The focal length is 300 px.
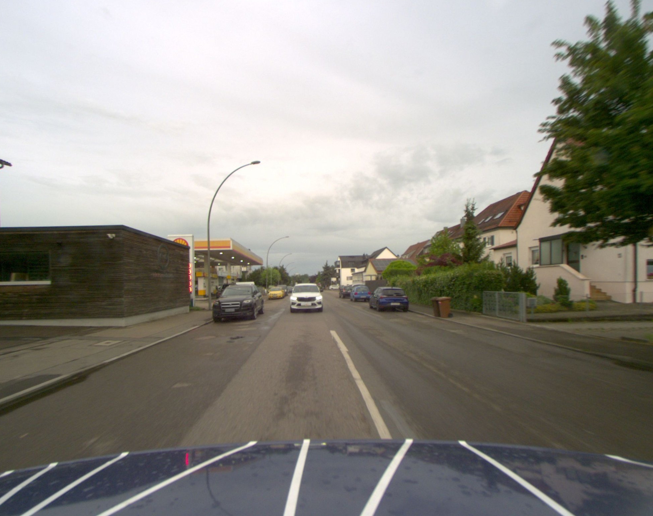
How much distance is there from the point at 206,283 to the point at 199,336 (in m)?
23.7

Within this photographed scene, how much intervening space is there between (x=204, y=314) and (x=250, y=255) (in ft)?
69.7

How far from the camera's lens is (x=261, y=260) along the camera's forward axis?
154 ft

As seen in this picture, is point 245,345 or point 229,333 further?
point 229,333

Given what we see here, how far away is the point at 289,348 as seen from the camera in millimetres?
7813

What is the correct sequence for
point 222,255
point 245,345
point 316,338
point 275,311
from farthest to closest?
1. point 222,255
2. point 275,311
3. point 316,338
4. point 245,345

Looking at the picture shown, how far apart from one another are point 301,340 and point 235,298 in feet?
20.1

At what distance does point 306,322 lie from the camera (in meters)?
13.2

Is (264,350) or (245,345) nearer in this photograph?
(264,350)

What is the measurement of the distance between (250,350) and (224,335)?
294 centimetres

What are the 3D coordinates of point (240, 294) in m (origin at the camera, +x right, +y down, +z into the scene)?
(-4.81, 2.01, 16.56)

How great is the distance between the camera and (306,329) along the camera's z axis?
36.0ft

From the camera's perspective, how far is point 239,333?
1046 centimetres

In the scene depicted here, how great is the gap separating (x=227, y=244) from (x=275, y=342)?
20.7m

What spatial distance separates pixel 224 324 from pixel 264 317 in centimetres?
258

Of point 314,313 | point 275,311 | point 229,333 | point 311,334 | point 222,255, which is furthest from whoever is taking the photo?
point 222,255

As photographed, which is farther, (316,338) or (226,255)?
(226,255)

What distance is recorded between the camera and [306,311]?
1804 centimetres

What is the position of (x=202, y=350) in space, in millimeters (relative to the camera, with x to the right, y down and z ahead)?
(-3368, 2496, 7851)

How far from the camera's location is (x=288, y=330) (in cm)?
1095

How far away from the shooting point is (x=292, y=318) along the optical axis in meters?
14.7

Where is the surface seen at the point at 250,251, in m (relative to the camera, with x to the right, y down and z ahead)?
(-9.55, -0.83, 38.11)

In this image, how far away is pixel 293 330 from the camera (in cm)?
1076
